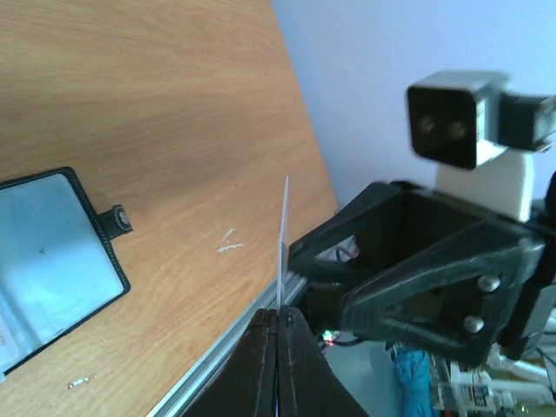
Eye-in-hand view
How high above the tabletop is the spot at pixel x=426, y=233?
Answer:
22.0 cm.
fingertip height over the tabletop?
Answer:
19.1 cm.
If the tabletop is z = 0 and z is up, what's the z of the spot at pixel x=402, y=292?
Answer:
21.4 cm.
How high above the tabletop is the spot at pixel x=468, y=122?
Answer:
25.1 cm.
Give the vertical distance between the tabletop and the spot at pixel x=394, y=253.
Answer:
19.7 cm.
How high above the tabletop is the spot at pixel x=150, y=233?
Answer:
0.0 cm.
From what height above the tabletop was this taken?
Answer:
24.6 cm.
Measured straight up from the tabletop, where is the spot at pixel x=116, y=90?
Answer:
0.0 cm.
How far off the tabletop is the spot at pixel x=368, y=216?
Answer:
19.5 cm.
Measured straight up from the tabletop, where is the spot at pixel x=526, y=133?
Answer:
27.1 cm.
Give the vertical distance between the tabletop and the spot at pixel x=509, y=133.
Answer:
26.5 cm.
